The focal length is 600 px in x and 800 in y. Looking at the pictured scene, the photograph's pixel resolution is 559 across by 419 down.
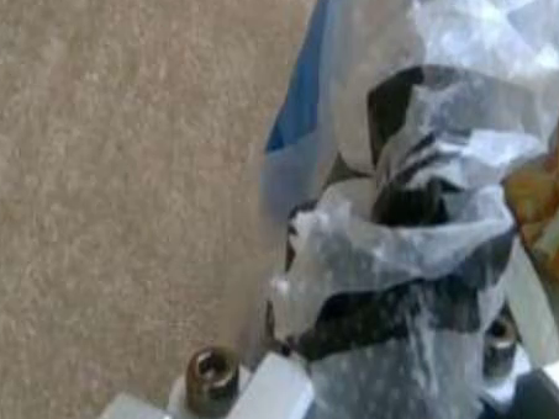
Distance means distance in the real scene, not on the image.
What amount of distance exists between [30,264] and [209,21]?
19.7 centimetres

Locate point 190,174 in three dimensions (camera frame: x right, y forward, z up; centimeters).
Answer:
(-6.4, 44.5, 2.0)

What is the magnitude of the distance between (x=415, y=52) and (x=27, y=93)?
0.417 metres

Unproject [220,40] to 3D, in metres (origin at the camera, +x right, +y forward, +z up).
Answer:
(-0.047, 0.486, 0.103)

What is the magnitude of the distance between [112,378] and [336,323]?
0.327 metres

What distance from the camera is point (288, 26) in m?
0.499

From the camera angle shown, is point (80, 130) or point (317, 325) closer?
point (317, 325)

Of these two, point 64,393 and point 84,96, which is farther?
point 84,96

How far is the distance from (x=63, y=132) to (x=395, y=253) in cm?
39.9

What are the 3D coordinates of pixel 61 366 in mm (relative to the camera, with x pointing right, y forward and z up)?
(-139, 394, -76)

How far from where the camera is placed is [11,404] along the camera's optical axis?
38.5 cm

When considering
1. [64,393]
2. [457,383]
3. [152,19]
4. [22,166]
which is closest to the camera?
[457,383]

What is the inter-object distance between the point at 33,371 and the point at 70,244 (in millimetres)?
68

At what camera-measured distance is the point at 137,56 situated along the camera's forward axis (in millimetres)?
476

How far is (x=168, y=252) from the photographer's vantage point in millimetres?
425

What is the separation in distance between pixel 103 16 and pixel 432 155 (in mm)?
435

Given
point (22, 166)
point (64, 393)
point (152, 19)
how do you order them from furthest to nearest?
point (152, 19) → point (22, 166) → point (64, 393)

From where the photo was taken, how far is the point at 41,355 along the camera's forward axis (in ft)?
1.297

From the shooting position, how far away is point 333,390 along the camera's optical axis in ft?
0.310

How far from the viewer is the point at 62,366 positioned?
0.394 metres

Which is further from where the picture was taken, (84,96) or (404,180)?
(84,96)

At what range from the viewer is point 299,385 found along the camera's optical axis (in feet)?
0.299

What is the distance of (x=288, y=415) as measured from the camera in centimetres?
8.6
